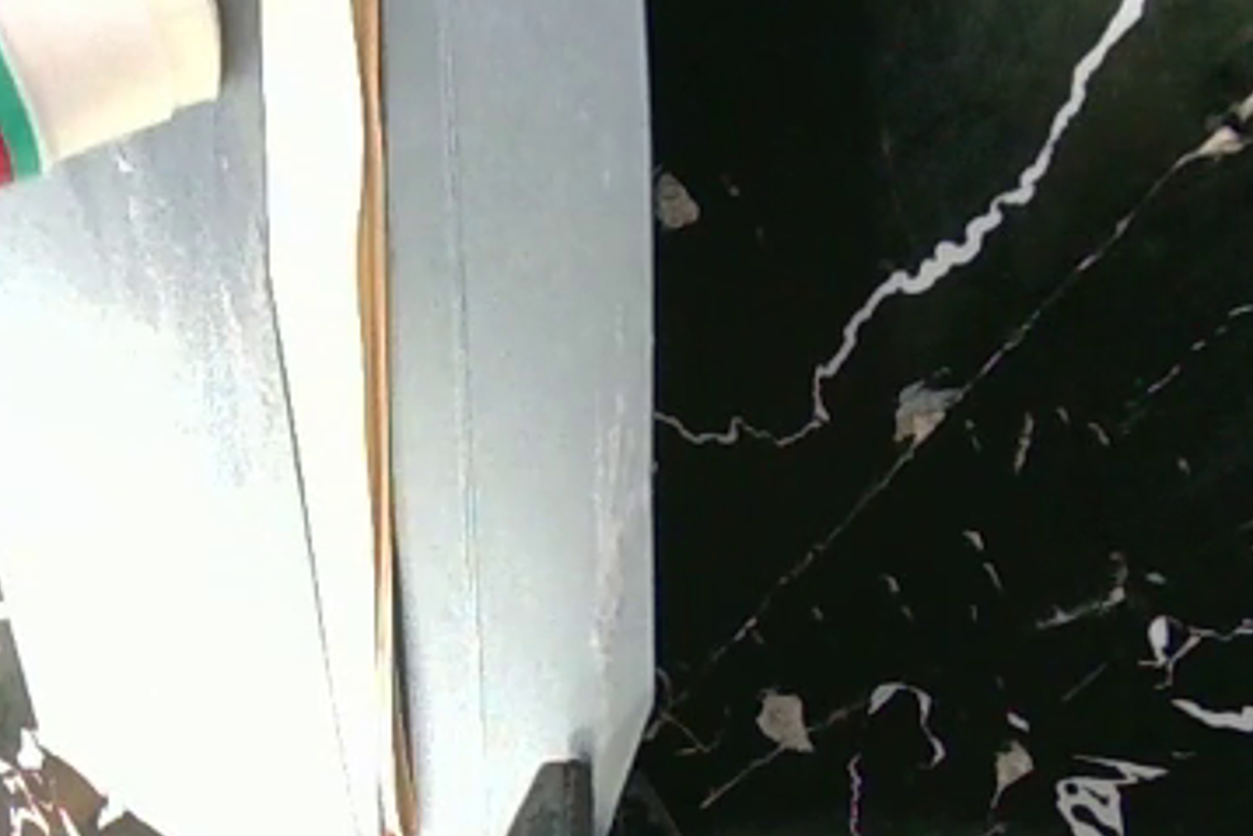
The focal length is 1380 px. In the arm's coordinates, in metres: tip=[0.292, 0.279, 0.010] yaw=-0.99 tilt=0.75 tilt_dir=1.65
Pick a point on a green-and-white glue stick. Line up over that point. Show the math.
Green-and-white glue stick: at (57, 50)
Spot straight below the gripper: (614, 781)
Gap right in the picture ≈ -0.046 m
Gap up in the picture ≈ 0.074 m
Picture right, in the arm's axes = (cos(yaw), sin(yaw)) = (cos(-0.99), sin(-0.99)) = (0.549, -0.836)
Picture up, in the arm's axes = (-sin(yaw), cos(yaw)) = (0.836, 0.549)
Move = gap right * picture right + gap up * picture up = -0.046 * (0.549, -0.836) + 0.074 * (0.836, 0.549) = (0.037, 0.079) m
Target = tip + move = (0.292, 0.279) + (0.037, 0.079) = (0.329, 0.358) m
Length of the move = sqrt(0.037^2 + 0.079^2) = 0.087 m
Lined up already (within 0.02 m)? 0.087 >= 0.02, so no
